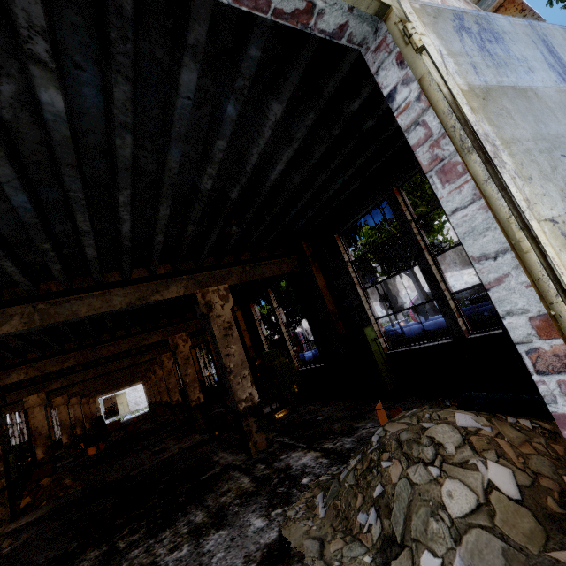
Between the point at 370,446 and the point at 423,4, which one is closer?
the point at 423,4

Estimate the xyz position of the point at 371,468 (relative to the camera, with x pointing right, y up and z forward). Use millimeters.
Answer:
(1005, -2096, 3201)

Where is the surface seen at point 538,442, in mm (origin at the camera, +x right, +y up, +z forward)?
(2620, -1639, 2906)

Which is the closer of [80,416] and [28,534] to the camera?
[28,534]

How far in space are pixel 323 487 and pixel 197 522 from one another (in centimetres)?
205

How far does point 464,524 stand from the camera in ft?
7.49

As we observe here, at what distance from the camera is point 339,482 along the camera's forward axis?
3.59 m

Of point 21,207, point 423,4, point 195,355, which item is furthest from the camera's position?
point 195,355

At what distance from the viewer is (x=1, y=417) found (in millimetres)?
9062

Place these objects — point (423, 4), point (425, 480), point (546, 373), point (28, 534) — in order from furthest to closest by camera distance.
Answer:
1. point (28, 534)
2. point (425, 480)
3. point (423, 4)
4. point (546, 373)

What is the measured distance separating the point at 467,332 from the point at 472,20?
182 inches

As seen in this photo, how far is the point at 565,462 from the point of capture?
2707 millimetres

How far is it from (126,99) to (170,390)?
16.8 meters

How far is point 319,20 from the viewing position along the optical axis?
1851 mm

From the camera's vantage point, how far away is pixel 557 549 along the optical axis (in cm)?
203

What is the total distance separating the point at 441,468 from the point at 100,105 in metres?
4.73

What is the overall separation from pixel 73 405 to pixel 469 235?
3037 centimetres

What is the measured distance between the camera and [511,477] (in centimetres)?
256

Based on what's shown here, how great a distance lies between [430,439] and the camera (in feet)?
9.79

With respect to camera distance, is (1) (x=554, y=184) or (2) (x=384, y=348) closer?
(1) (x=554, y=184)

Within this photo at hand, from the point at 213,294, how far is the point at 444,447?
5.47 meters

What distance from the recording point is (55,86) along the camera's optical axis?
2.21m

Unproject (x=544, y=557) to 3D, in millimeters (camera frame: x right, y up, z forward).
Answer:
(1858, -1952, 2012)
